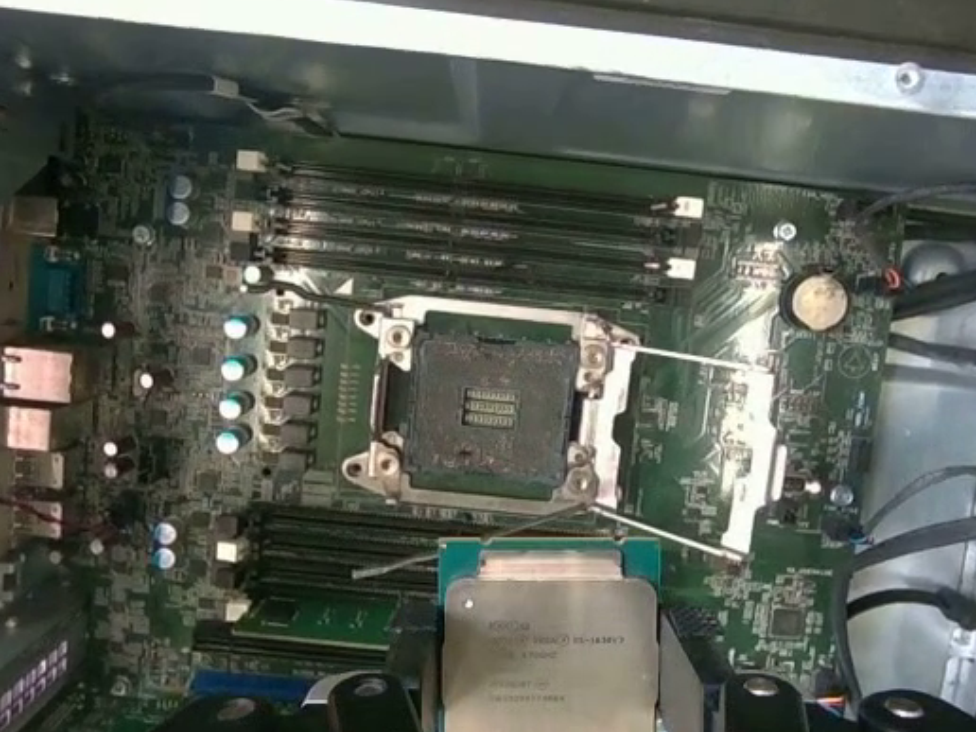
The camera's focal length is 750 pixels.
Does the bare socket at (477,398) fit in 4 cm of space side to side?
Nope.

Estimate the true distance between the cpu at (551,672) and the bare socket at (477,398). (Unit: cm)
13.2 cm or so.

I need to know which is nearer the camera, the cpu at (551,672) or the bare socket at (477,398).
It's the cpu.

